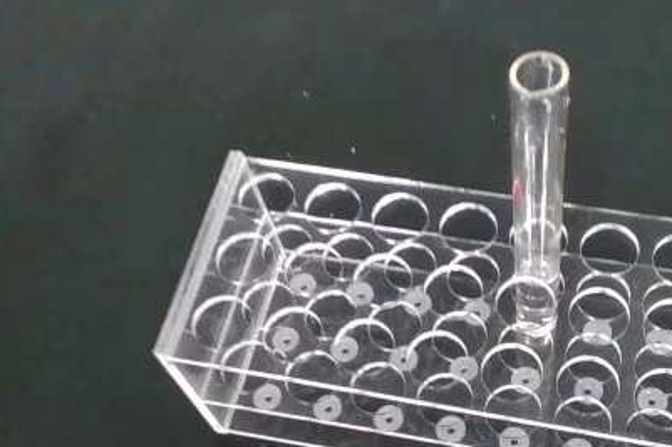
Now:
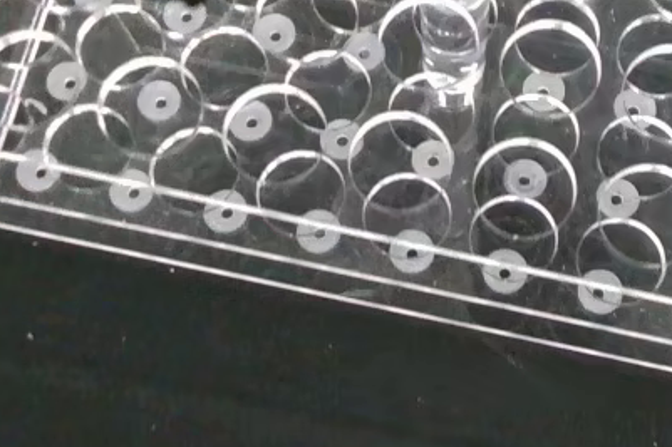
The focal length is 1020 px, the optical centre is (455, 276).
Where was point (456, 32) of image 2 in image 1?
[539, 297]
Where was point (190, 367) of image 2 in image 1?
out of view
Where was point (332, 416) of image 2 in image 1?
out of view
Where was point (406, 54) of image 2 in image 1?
[504, 311]
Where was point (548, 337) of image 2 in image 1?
out of view
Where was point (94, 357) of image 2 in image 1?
out of view
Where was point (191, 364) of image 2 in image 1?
out of view
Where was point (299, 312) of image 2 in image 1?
out of view
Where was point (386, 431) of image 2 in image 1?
out of view
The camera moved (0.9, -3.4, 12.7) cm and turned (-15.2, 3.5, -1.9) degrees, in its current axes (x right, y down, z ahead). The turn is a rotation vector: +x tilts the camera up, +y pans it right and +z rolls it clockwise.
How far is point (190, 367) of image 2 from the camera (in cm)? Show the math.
Match in image 1: out of view, so can't triangulate
Estimated depth ~ 25.2 cm
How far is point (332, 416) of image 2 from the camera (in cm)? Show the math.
Match in image 1: out of view, so can't triangulate
Estimated depth ~ 24.9 cm
